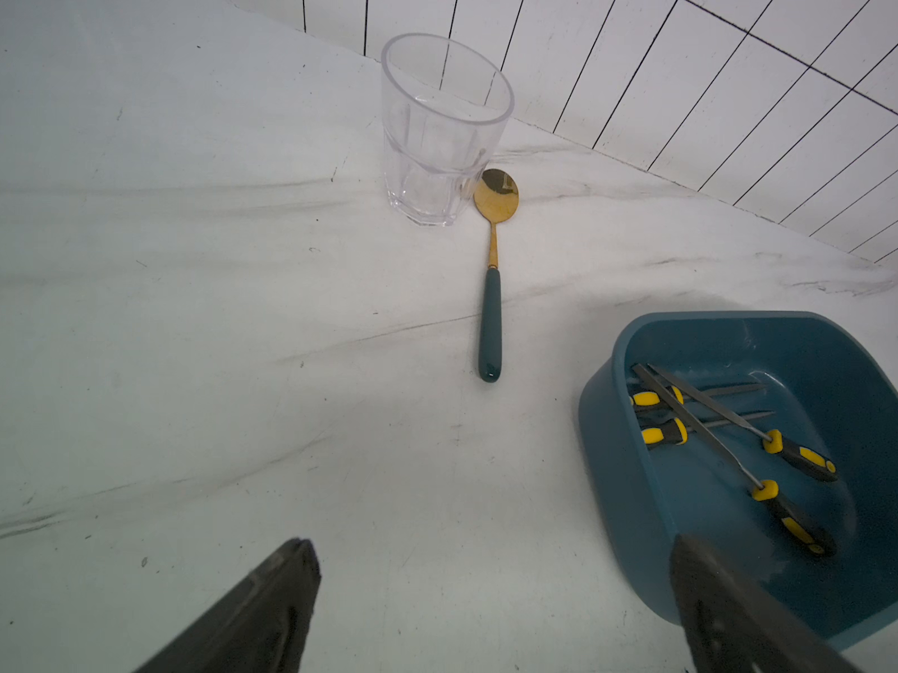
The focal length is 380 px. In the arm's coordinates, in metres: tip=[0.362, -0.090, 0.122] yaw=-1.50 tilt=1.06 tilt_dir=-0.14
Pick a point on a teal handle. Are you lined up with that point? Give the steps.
Teal handle: at (491, 293)
Spot straight below the gripper: (405, 569)
Error right in the image ≈ 0.042 m
Error up in the image ≈ 0.158 m
Image right, in the arm's axes = (cos(yaw), sin(yaw)) = (cos(-1.50), sin(-1.50)) = (0.071, -0.997)
Image up, in the arm's axes = (-sin(yaw), cos(yaw)) = (0.997, 0.071)
Move = error right × image right + error up × image up = 0.042 × (0.071, -0.997) + 0.158 × (0.997, 0.071) = (0.161, -0.031) m
New position = tip + move = (0.362, -0.090) + (0.161, -0.031) = (0.523, -0.121) m
Length of the move = √(0.161² + (-0.031)²) = 0.164 m
Lined up (within 0.02 m)? 0.164 ≥ 0.02, so no
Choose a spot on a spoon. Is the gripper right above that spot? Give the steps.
Spoon: at (495, 192)
Spot straight below the gripper: (405, 569)
Error right in the image ≈ 0.044 m
Error up in the image ≈ 0.248 m
Image right, in the arm's axes = (cos(yaw), sin(yaw)) = (cos(-1.50), sin(-1.50)) = (0.071, -0.997)
Image up, in the arm's axes = (-sin(yaw), cos(yaw)) = (0.997, 0.071)
Move = error right × image right + error up × image up = 0.044 × (0.071, -0.997) + 0.248 × (0.997, 0.071) = (0.250, -0.026) m
New position = tip + move = (0.362, -0.090) + (0.250, -0.026) = (0.612, -0.116) m
Length of the move = √(0.250² + (-0.026)²) = 0.251 m
Lined up (within 0.02 m)? 0.251 ≥ 0.02, so no
